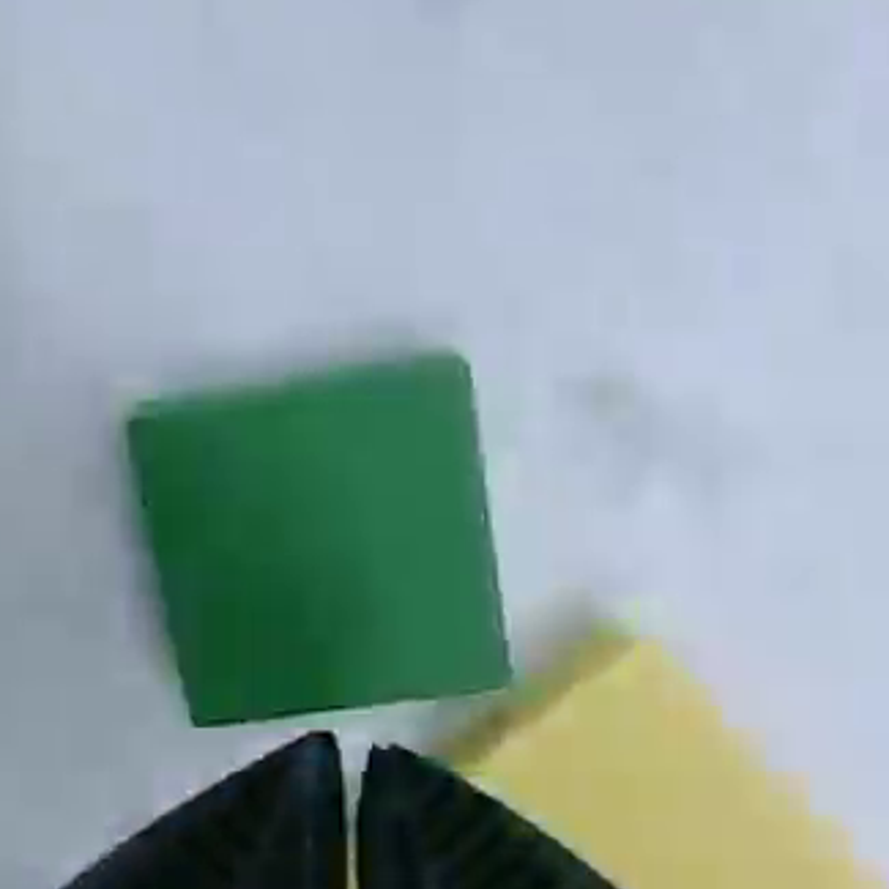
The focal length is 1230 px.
Q1. how wide is the green square at column 313, row 507, more than 9 centimeters?
A1. no

Q2. Range to the yellow triangle at column 619, row 753? In centimeters, please. Digits only.
A2. 14.4

Q3. From the green square at column 313, row 507, how far is the yellow triangle at column 619, row 753? In centimeters, please. Digits only.
A3. 4.6

